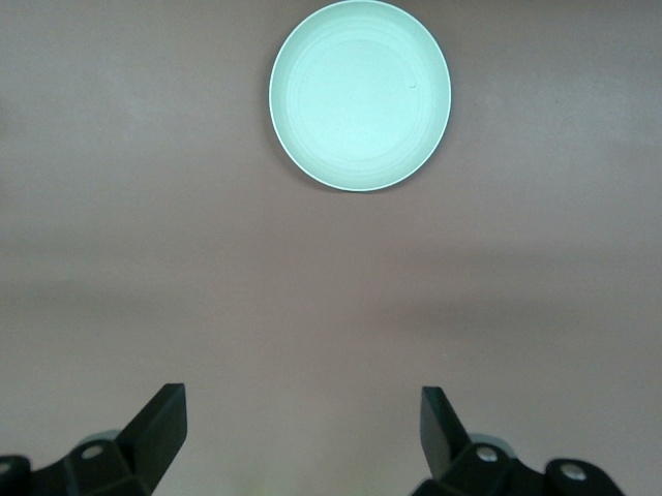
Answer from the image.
> What is the distance that the fingertips are from the plate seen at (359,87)? Report lengths in m.
0.440
